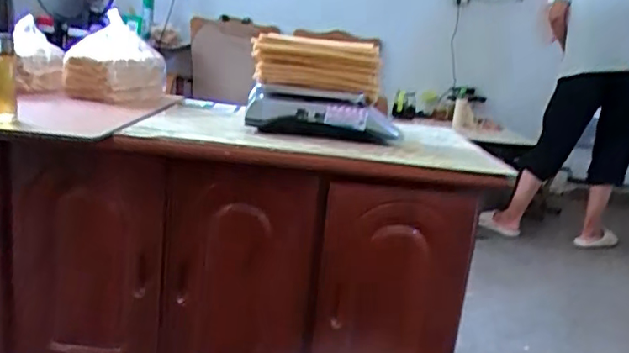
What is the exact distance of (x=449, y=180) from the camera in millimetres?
1054

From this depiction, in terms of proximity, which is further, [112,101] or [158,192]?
[112,101]

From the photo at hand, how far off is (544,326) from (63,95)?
5.841 ft

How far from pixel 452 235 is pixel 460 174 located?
17.0 centimetres

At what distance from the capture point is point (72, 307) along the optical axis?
44.99 inches

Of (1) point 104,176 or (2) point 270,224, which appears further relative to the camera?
(2) point 270,224

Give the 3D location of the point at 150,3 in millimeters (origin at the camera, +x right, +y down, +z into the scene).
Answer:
(-815, -857, 2751)

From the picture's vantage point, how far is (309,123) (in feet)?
3.87

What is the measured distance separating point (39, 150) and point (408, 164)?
694 millimetres

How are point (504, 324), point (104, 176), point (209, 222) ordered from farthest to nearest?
point (504, 324), point (209, 222), point (104, 176)

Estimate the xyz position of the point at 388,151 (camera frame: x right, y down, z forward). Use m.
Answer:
(0.153, -0.051, 1.139)

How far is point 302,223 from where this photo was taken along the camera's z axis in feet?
3.94

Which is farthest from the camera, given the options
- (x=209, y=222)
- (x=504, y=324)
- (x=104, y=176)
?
(x=504, y=324)

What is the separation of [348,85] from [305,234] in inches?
13.34

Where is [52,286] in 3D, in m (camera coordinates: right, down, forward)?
(-0.531, 0.222, 1.124)

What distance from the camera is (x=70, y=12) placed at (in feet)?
8.66

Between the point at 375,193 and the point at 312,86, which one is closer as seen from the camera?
the point at 375,193

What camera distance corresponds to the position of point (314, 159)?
1.08 m

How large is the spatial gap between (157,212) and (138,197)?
54mm

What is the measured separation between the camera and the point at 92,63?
122.3cm

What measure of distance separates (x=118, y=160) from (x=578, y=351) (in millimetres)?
1663

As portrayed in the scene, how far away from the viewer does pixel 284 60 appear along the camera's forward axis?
3.885 feet

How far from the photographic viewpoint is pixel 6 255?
109.0cm
